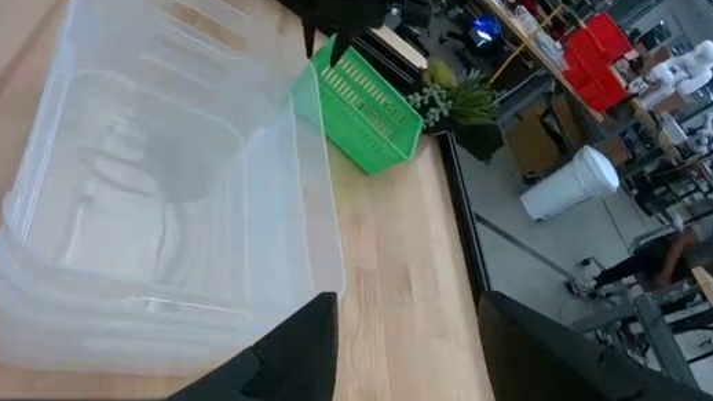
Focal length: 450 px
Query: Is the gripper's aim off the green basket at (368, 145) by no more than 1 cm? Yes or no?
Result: No
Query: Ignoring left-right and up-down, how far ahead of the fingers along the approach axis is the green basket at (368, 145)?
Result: 15.5 in
